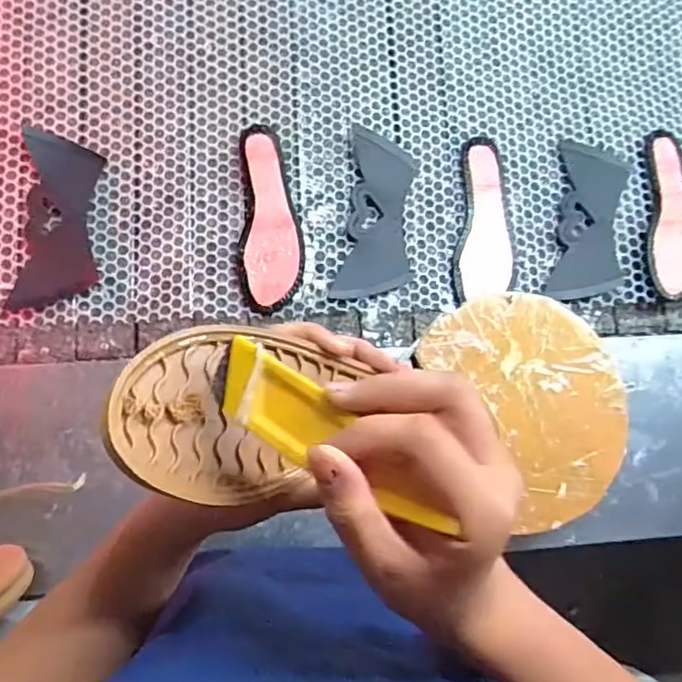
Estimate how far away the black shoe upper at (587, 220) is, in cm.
73.4
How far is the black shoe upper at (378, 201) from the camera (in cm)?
70.3
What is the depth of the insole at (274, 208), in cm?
68.4
